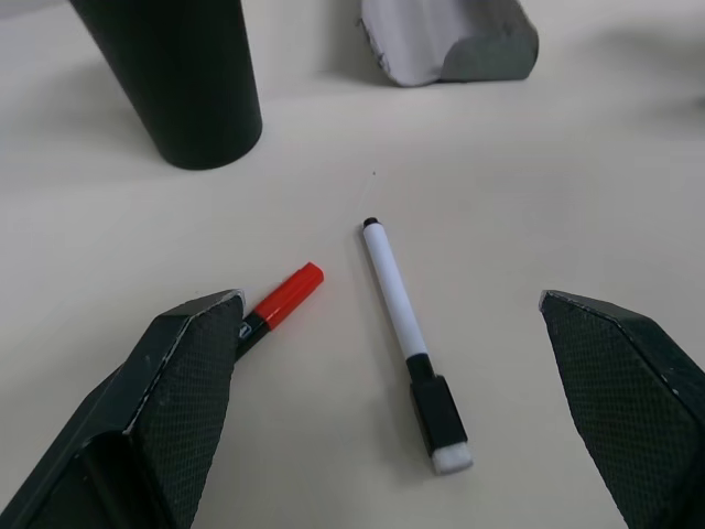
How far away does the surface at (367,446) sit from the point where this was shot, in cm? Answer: 15.1 cm
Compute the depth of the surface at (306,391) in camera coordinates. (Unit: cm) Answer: 16.4 cm
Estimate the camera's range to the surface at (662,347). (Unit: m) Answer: 0.069 m
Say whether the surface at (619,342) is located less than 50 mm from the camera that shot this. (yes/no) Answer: no
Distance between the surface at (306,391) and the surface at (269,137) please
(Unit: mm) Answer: 153 mm
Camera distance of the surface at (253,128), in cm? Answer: 23.8 cm
